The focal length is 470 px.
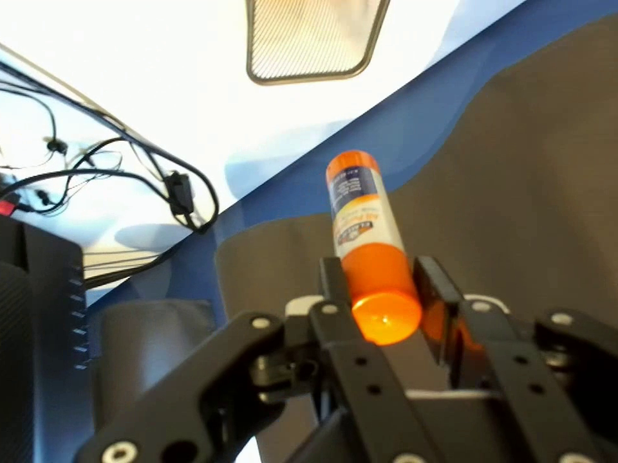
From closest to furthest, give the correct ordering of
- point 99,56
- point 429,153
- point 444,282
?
point 444,282
point 99,56
point 429,153

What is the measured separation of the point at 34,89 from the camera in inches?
17.51

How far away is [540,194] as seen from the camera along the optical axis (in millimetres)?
356

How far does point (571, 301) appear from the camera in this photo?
1.063 feet

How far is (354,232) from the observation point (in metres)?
0.179

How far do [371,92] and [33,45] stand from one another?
36.9 centimetres

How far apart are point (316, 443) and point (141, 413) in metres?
0.033

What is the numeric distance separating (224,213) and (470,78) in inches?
15.52

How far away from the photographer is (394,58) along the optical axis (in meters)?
0.552

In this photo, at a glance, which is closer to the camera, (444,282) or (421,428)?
(421,428)

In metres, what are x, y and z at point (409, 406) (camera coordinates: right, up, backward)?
(0.017, -0.031, -0.083)

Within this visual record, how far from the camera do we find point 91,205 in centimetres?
63.3

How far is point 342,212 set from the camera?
19.2 centimetres

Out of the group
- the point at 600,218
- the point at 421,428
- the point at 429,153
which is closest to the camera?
the point at 421,428

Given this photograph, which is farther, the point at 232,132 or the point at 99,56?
the point at 232,132

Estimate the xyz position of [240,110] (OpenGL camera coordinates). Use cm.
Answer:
(-8.1, 14.2, -55.2)

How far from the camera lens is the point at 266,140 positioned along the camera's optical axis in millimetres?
617

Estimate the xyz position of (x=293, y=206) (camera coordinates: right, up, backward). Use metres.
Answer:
(-0.022, 0.036, -0.660)

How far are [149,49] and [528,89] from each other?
33.6 cm

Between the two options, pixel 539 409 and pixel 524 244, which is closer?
pixel 539 409

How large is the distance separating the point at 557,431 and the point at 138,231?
71.6cm

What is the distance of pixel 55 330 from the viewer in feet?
1.421

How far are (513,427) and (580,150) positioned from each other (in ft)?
1.027
